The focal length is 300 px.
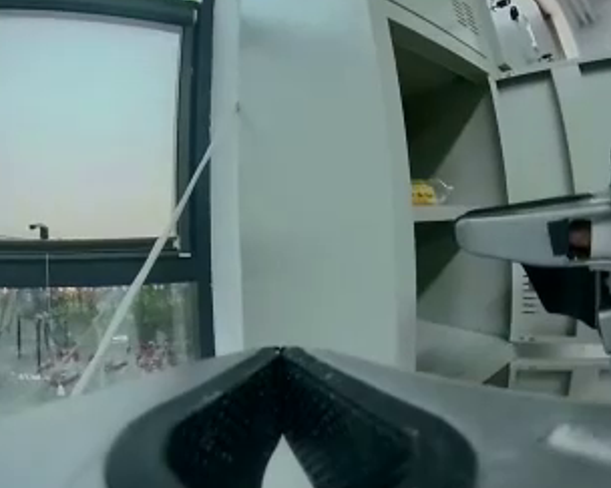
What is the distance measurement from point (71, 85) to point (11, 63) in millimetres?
214

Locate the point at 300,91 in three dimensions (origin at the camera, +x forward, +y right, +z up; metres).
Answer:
(0.388, -0.004, 0.212)

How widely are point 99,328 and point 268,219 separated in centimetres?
63.4

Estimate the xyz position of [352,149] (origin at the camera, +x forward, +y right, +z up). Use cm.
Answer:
(30.8, 5.1, 9.8)

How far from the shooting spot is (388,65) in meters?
0.274

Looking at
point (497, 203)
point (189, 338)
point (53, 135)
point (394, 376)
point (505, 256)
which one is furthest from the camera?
point (189, 338)

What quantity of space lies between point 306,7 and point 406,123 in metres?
0.322

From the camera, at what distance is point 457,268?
20.50 inches

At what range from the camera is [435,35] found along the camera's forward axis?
326 mm

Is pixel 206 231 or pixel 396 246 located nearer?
pixel 396 246

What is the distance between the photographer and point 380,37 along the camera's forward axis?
27.0 centimetres

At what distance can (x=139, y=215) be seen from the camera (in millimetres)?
792

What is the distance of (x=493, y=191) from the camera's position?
1.479 feet

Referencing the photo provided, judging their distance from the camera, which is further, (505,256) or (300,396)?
(505,256)

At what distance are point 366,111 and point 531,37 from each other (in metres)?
0.695

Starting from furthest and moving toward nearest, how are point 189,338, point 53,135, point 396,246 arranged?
point 189,338, point 53,135, point 396,246

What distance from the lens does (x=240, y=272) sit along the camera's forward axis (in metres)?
0.631

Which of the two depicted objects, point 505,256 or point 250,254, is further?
point 250,254

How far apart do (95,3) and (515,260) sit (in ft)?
3.782

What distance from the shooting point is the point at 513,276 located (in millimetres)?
428

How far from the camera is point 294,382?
10.3 centimetres

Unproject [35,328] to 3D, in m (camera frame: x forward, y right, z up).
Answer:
(0.646, -0.725, -0.259)

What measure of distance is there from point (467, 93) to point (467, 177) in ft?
0.488
